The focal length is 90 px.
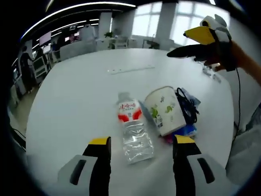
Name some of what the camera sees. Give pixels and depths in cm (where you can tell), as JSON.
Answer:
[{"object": "water bottle", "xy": [134, 130]}, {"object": "white table", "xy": [81, 89], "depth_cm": 26.4}, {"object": "blue packet", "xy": [189, 130], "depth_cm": 15.9}, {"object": "long white power strip", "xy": [130, 69], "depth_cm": 41.9}, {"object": "black cable", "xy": [187, 106]}]

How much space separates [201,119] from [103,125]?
0.981ft

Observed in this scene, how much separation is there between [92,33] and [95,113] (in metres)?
2.577

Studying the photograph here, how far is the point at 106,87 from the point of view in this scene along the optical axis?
0.291 meters

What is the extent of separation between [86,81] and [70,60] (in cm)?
51.5

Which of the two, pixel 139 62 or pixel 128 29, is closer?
pixel 139 62

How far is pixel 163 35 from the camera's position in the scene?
222.4 centimetres

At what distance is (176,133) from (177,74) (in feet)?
1.369

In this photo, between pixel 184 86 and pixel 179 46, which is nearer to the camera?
pixel 184 86

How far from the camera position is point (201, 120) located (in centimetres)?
22.8

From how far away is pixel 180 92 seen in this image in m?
0.303

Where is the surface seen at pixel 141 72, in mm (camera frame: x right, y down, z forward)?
(15, -134, 406)

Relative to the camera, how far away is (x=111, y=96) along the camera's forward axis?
0.857 feet

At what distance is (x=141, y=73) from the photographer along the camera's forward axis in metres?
0.403

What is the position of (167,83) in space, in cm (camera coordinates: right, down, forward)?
(12.7, -7.3, 36.2)

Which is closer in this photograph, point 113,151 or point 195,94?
point 113,151

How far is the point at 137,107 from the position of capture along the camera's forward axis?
0.530 feet

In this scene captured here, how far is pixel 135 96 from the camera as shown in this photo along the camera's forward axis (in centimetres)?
27.2
